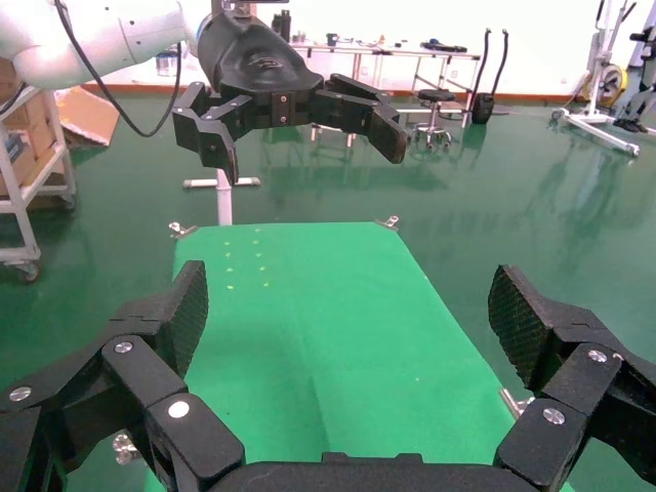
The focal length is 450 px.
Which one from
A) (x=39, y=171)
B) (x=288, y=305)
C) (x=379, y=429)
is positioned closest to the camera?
(x=379, y=429)

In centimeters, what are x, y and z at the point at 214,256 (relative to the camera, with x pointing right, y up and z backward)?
(-32.8, -3.2, -129.2)

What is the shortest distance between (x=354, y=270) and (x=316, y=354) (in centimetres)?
33.0

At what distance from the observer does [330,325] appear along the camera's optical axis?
103.6 cm

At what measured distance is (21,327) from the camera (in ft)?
7.918

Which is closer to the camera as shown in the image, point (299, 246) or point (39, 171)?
point (299, 246)

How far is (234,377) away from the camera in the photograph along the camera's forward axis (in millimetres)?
890

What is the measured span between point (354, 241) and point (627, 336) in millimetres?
2247

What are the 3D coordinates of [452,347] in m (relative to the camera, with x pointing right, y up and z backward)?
(0.272, -0.223, -0.977)

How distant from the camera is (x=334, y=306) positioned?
1.095 m

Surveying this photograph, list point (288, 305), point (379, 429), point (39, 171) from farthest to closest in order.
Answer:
point (39, 171)
point (288, 305)
point (379, 429)

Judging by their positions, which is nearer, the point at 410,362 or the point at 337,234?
the point at 410,362

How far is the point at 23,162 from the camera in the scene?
8.659ft

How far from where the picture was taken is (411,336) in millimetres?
1006

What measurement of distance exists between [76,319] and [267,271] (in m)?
1.816

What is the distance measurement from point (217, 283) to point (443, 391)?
62.7 centimetres

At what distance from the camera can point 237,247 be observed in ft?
4.378

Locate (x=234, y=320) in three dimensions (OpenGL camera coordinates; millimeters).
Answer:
(-220, -175, -1045)

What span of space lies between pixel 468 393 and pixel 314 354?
0.321 metres

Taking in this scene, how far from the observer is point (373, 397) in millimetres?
855

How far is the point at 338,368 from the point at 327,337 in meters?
0.094

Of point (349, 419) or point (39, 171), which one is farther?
point (39, 171)

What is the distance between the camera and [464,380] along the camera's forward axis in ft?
2.936
